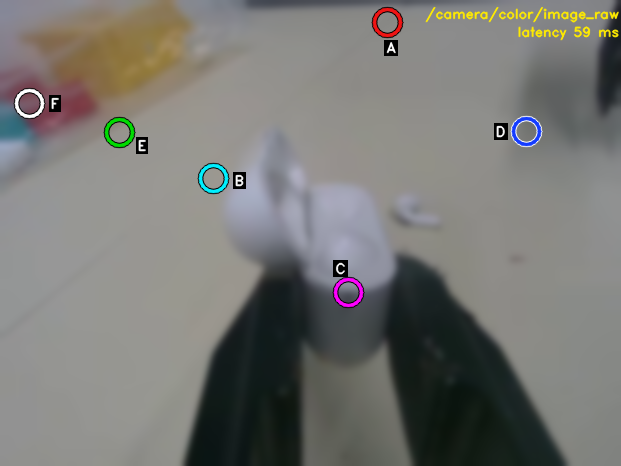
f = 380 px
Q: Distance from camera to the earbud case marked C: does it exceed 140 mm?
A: no
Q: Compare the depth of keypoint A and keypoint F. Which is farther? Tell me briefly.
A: Farther: keypoint A
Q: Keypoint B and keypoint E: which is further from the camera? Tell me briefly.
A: Probably keypoint E.
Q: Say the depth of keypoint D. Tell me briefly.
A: 265 mm or so.
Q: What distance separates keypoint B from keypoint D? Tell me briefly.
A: Roughly 230 mm.
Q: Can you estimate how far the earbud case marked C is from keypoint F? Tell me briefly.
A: My estimate is 484 mm.
